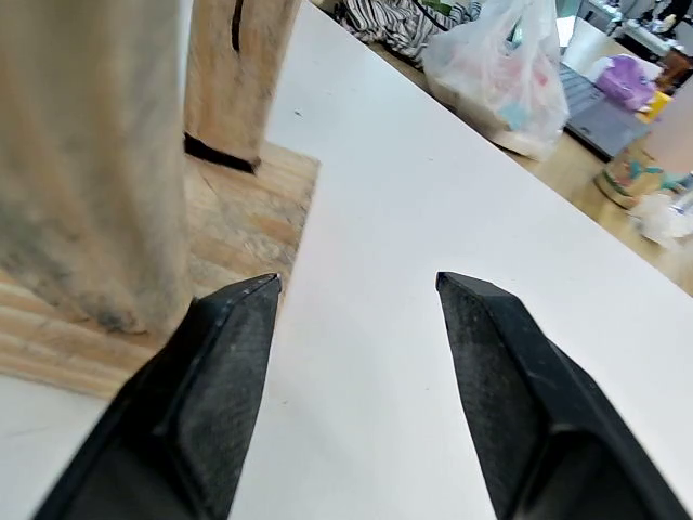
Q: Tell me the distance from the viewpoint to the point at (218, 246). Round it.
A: roughly 0.17 m
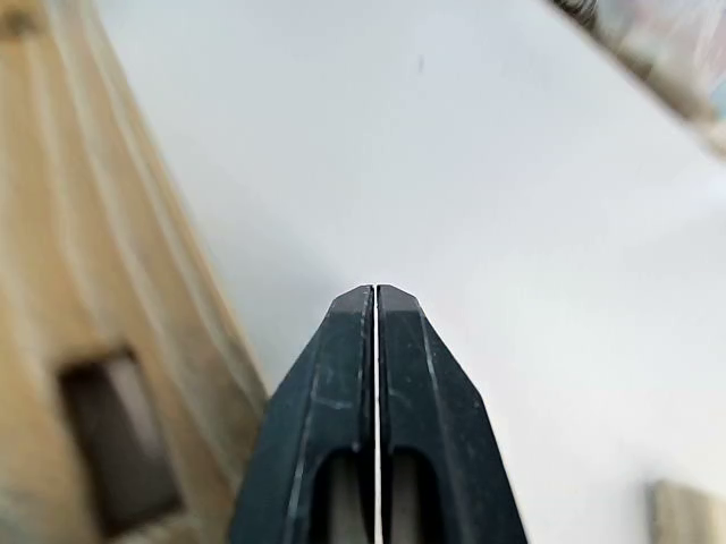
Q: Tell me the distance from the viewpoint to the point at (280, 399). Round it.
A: roughly 0.06 m
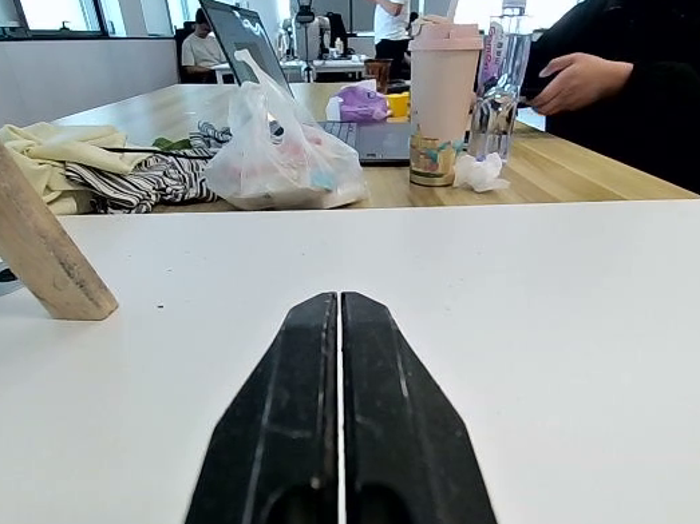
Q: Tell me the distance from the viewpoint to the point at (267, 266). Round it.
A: roughly 0.34 m
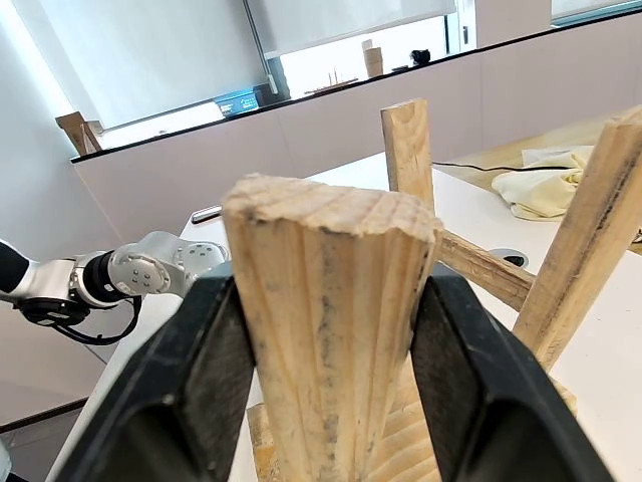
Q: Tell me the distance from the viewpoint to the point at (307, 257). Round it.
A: roughly 0.06 m
